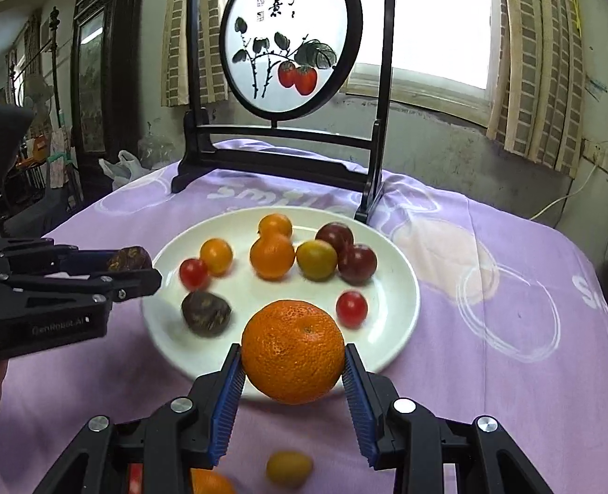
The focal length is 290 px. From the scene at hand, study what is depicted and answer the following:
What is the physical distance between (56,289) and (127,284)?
50 mm

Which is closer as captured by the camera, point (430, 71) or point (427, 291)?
point (427, 291)

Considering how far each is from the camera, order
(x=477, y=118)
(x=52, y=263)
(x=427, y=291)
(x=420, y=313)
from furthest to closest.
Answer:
(x=477, y=118) > (x=427, y=291) > (x=420, y=313) > (x=52, y=263)

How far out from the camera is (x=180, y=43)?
814mm

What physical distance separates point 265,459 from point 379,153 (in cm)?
38.2

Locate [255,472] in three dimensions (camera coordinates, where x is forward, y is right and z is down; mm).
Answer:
(138, -30, 141)

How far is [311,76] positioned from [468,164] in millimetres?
774

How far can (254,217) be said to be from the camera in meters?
0.353

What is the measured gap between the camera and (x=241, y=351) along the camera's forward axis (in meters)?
0.110

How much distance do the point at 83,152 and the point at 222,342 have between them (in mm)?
1876

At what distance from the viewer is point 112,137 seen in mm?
1194

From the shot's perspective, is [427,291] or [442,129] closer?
[427,291]

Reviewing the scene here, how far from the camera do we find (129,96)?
1.191 m

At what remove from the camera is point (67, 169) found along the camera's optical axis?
1301 millimetres

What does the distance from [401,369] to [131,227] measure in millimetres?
390

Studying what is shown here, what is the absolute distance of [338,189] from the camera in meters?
0.466

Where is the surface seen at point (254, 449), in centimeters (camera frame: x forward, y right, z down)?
(15.2, -3.2, 13.1)

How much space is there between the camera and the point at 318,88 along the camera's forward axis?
346mm

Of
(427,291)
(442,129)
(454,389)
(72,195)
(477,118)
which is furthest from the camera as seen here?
(72,195)

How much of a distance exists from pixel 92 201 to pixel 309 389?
2.000 m

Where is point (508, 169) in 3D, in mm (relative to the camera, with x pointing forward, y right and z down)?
(794, 709, -290)

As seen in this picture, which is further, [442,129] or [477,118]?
[442,129]

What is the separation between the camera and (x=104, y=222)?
14.84 inches
